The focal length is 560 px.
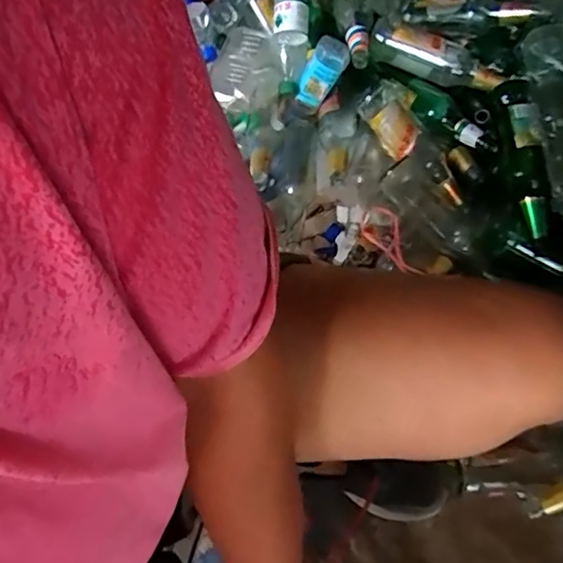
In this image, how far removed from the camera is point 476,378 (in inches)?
13.92

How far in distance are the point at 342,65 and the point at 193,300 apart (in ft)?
2.643

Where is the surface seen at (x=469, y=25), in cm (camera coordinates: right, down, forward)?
(32.9, -44.7, 97.1)

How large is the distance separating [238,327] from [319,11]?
3.012 feet

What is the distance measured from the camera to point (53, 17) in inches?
6.62

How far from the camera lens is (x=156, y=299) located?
26.4 cm

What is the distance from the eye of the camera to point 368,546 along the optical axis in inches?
30.64

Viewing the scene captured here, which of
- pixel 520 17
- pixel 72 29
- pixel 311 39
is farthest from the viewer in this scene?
pixel 311 39

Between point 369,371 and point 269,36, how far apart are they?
0.820 metres

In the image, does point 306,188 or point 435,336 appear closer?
point 435,336

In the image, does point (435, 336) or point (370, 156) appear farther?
point (370, 156)

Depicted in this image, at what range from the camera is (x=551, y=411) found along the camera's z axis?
360 millimetres

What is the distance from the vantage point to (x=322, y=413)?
0.400 metres

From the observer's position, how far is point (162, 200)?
225mm

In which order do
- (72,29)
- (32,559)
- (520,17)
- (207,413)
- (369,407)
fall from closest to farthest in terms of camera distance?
(72,29) < (32,559) < (207,413) < (369,407) < (520,17)

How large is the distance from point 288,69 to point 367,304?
715 mm

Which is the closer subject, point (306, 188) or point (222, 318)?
point (222, 318)

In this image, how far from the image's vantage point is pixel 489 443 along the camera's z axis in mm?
393

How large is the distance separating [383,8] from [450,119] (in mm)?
221

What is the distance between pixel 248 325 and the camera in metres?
0.314

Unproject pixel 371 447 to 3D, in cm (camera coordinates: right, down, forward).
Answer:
(6.7, 12.4, 41.4)

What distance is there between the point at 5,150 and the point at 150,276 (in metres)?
0.099

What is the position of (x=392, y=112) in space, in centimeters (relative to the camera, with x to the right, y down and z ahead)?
(18.2, -27.7, 91.2)
